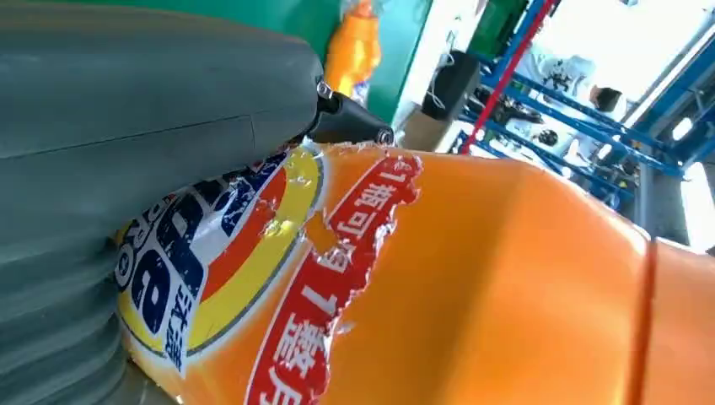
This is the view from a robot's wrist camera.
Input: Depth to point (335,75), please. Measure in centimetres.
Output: 47.9 centimetres.
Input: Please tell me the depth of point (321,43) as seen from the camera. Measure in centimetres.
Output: 47.8 centimetres.
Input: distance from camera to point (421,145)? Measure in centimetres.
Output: 109.4 centimetres.
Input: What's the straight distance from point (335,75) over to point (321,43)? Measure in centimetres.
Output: 4.6 centimetres.
